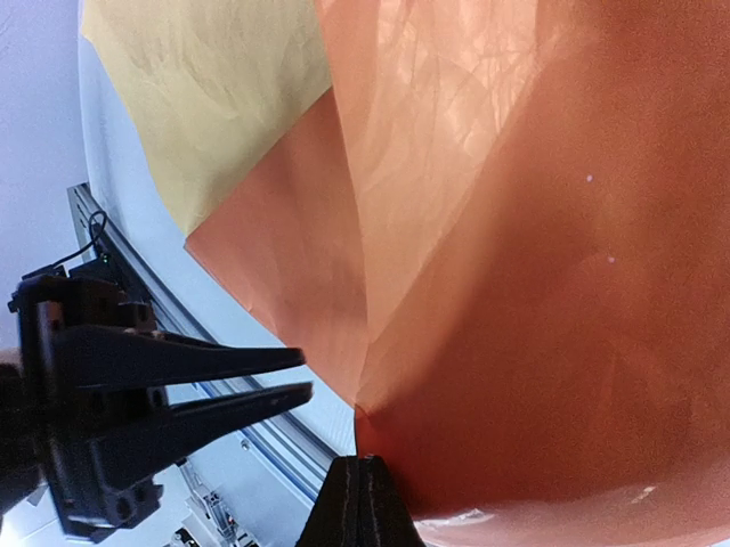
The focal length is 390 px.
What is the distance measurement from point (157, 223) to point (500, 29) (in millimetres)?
328

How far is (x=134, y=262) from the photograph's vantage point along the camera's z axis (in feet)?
1.342

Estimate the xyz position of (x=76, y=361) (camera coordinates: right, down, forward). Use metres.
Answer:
(-0.093, 0.029, 0.105)

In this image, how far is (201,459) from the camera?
0.587m

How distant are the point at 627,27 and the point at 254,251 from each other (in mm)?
196

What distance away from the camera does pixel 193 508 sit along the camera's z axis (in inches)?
32.14

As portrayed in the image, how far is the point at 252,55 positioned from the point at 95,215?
0.456m

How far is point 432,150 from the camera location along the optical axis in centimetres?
12.2

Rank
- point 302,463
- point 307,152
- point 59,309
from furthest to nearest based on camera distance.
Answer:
point 302,463, point 307,152, point 59,309

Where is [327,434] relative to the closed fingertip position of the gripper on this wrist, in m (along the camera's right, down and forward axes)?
(-0.022, 0.060, 0.164)

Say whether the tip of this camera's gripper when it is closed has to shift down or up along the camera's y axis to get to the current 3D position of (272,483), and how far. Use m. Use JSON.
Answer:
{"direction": "down", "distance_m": 0.164}

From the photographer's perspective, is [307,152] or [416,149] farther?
[307,152]

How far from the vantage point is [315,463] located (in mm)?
266

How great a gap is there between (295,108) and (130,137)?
0.249 meters

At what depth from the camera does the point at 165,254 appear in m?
0.342

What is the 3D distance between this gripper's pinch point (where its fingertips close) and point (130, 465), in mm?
78

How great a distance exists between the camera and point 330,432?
0.254 metres

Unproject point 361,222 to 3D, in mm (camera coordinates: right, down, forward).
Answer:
(2, -20, 155)

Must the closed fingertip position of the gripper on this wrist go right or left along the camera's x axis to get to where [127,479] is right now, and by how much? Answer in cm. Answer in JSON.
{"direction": "left", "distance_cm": 7.8}

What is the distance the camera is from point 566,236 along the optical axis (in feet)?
0.307

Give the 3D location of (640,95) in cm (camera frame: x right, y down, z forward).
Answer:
(7.0, -4.4, 7.2)

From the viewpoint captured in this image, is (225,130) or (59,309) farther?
(225,130)

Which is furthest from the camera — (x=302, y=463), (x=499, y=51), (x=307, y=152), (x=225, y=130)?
(x=302, y=463)

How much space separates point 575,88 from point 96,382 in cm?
16.6

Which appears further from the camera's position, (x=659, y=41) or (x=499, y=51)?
(x=499, y=51)

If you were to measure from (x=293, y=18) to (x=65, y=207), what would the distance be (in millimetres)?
571

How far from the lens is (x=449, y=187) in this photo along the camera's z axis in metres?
0.124
